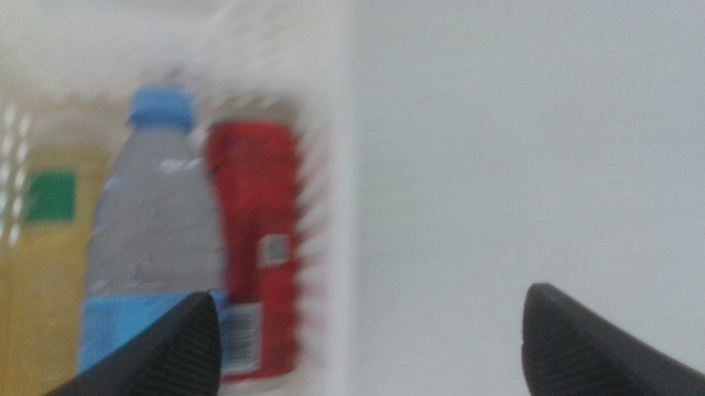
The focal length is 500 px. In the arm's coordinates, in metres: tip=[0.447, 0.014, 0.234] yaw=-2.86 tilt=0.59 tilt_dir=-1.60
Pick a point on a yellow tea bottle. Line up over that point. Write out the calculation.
Yellow tea bottle: pixel (40, 264)
Where the gripper would land: (304, 304)
Error right in the picture ~ -0.142 m
Error up in the picture ~ 0.028 m
Picture right, in the arm's axes = (cos(yaw), sin(yaw)) = (cos(-2.86), sin(-2.86)) = (-0.961, -0.278)
Picture up, in the arm's axes = (-sin(yaw), cos(yaw)) = (0.278, -0.961)
Move = error right * picture right + error up * picture up = -0.142 * (-0.961, -0.278) + 0.028 * (0.278, -0.961) = (0.144, 0.013) m
Target = tip + move = (0.447, 0.014) + (0.144, 0.013) = (0.591, 0.027) m
Distance to move = sqrt(0.144**2 + 0.013**2) = 0.145 m
Lined up already (within 0.02 m)? 0.145 >= 0.02, so no
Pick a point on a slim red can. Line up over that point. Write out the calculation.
Slim red can: pixel (256, 253)
Where the gripper would land: (304, 304)
Error right in the picture ~ -0.027 m
Error up in the picture ~ 0.028 m
Picture right, in the arm's axes = (cos(yaw), sin(yaw)) = (cos(-2.86), sin(-2.86)) = (-0.961, -0.278)
Picture up, in the arm's axes = (-sin(yaw), cos(yaw)) = (0.278, -0.961)
Move = error right * picture right + error up * picture up = -0.027 * (-0.961, -0.278) + 0.028 * (0.278, -0.961) = (0.034, -0.019) m
Target = tip + move = (0.447, 0.014) + (0.034, -0.019) = (0.481, -0.005) m
Distance to move = sqrt(0.034**2 + (-0.019)**2) = 0.039 m
Lined up already (within 0.02 m)? 0.039 >= 0.02, so no
